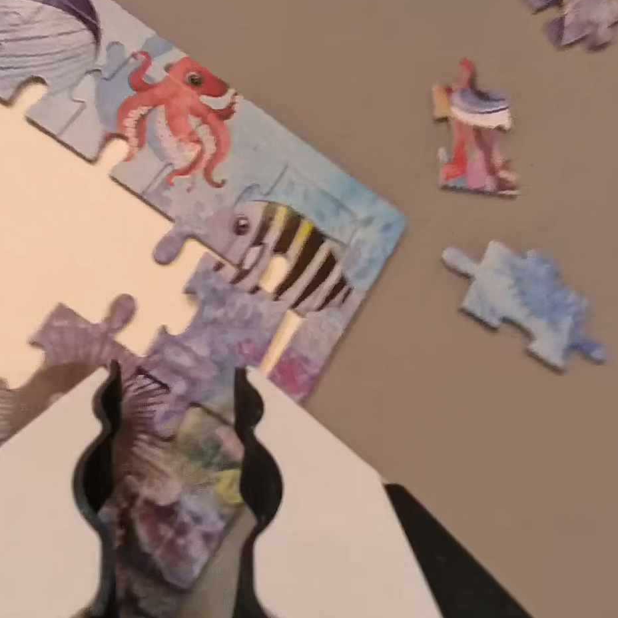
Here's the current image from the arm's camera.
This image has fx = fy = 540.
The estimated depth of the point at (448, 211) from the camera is 240 mm.
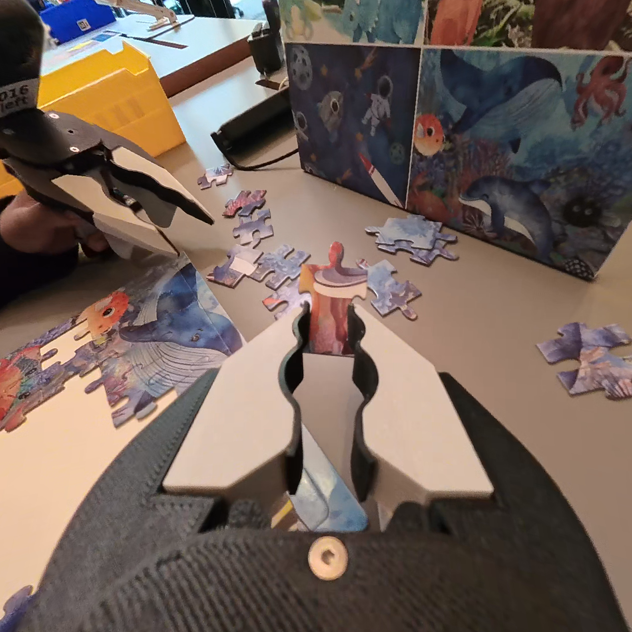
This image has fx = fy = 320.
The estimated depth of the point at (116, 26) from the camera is 1398 mm.
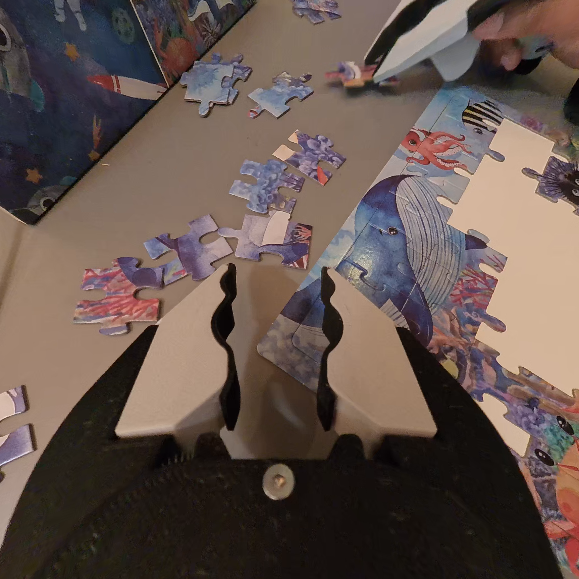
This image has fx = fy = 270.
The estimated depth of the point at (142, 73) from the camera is 200 mm.
